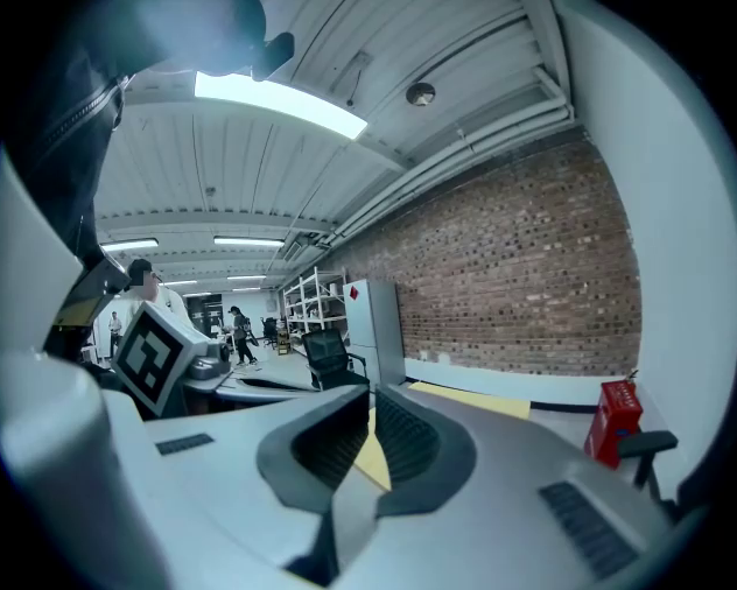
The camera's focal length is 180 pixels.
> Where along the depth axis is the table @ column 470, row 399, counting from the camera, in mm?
648
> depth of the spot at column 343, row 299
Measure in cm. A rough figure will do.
326
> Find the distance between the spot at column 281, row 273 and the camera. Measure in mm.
4582
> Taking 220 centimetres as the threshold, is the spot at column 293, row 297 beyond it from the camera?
Yep
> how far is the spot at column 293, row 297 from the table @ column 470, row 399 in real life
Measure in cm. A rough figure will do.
484
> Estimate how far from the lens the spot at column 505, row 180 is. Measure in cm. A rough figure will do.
127
